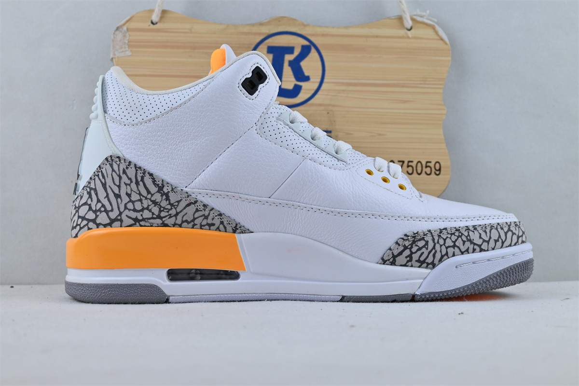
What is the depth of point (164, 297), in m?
0.434
